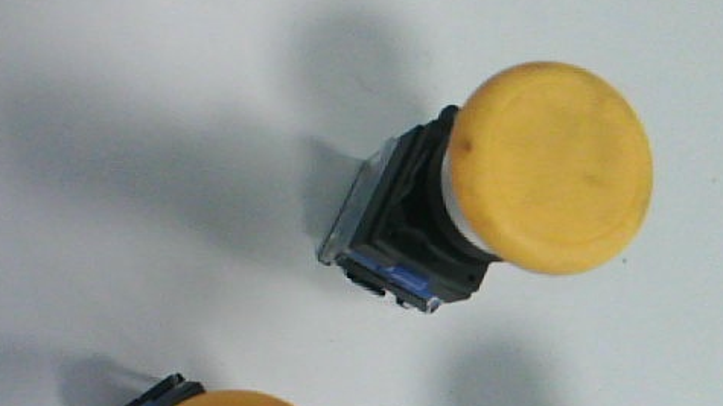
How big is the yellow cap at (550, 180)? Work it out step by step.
Real span ≈ 3.9 cm
Endpoints: (550, 63), (550, 272)
Span in the image = 272 - 63 = 209 px
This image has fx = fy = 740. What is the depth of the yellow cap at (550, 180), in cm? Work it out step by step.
Depth = focal length × real span / span in the image = 740 × 3.9 / 209 = 13.8 cm
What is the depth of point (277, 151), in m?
0.21
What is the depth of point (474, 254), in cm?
15.8
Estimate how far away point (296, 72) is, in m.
0.21
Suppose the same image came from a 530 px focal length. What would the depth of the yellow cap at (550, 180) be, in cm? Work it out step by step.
Depth = focal length × real span / span in the image = 530 × 3.9 / 209 = 9.9 cm
